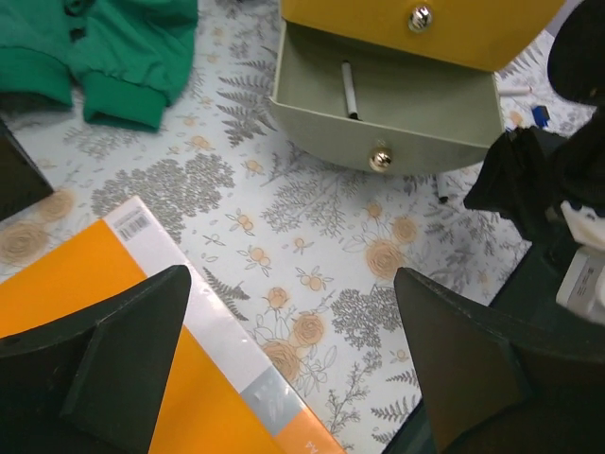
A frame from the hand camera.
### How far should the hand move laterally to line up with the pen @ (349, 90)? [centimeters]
My estimate is 5.7 cm to the right.

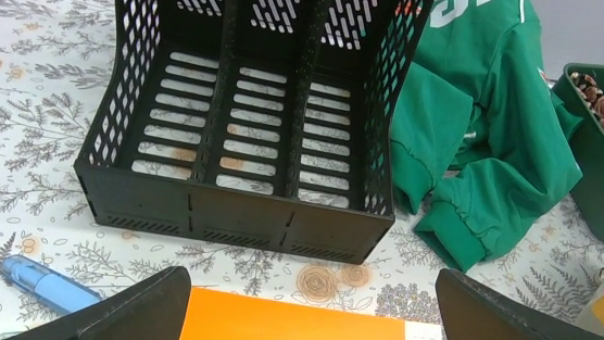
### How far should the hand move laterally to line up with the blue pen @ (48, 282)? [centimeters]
My estimate is 21.2 cm to the left.

